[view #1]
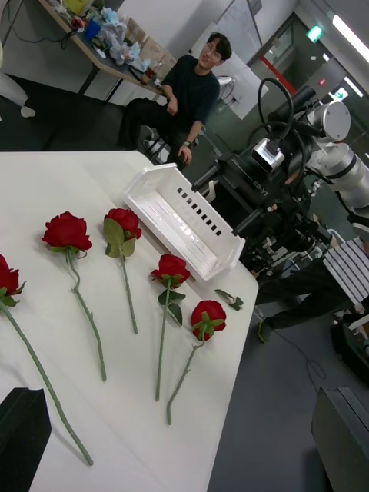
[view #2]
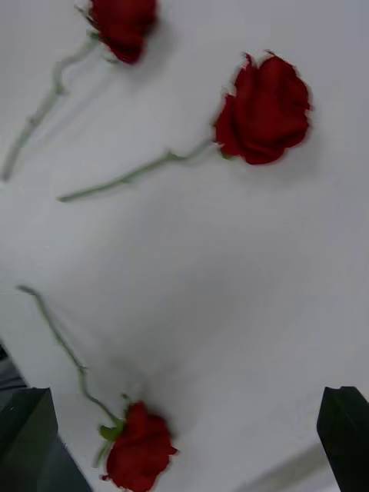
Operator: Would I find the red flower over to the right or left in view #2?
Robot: right
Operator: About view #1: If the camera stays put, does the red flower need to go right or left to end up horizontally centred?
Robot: right
